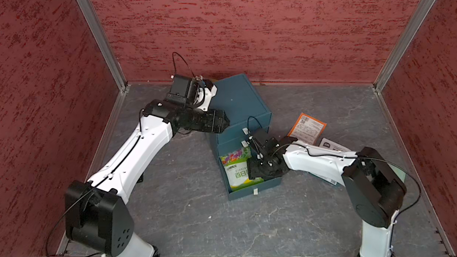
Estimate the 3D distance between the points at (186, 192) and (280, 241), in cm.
34.1
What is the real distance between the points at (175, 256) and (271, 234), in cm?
29.5
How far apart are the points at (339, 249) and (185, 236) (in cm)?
46.8
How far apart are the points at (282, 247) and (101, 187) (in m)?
0.582
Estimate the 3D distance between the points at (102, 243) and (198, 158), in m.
0.557
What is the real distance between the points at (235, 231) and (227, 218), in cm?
4.6
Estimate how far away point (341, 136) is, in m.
1.056
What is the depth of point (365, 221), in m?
0.535
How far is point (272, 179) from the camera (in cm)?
86.6
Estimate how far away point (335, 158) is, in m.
0.561
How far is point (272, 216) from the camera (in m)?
0.863
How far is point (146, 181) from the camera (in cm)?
93.8
